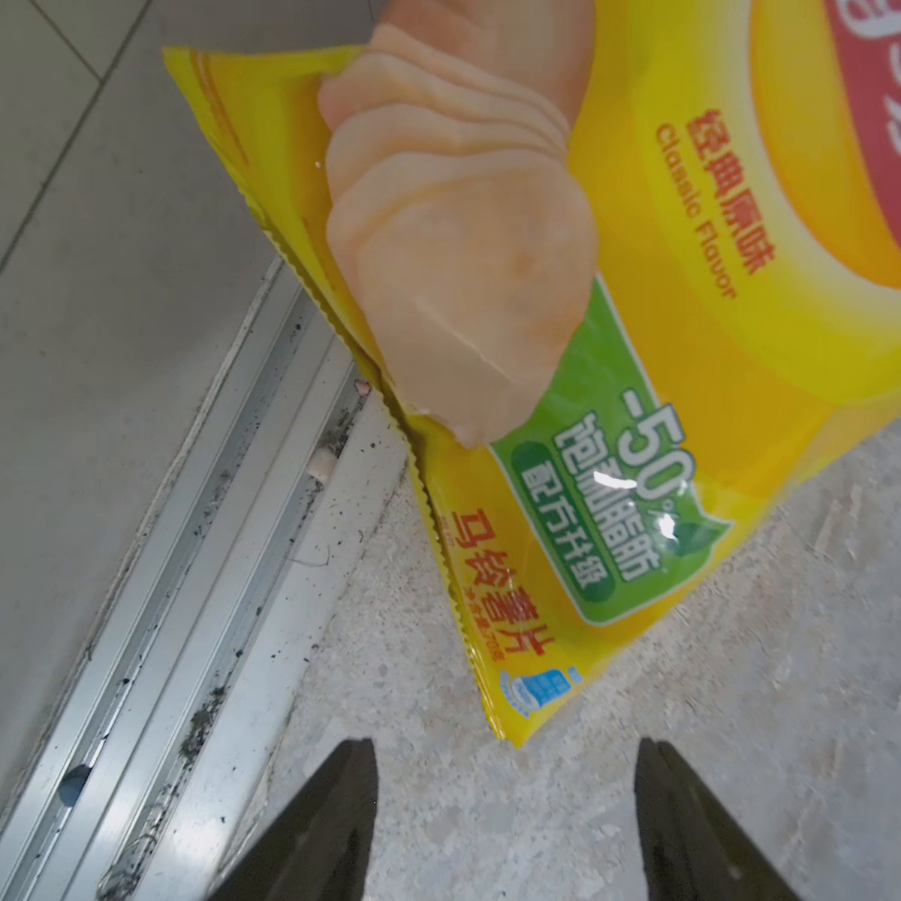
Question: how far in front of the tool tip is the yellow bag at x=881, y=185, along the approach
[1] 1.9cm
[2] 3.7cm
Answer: [2]

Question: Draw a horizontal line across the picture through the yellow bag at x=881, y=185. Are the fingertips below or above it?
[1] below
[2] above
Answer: [1]

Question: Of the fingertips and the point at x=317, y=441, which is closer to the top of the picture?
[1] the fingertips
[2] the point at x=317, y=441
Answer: [2]

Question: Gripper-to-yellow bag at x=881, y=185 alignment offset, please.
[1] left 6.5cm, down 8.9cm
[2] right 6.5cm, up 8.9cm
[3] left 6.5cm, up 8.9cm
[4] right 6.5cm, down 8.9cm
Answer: [2]

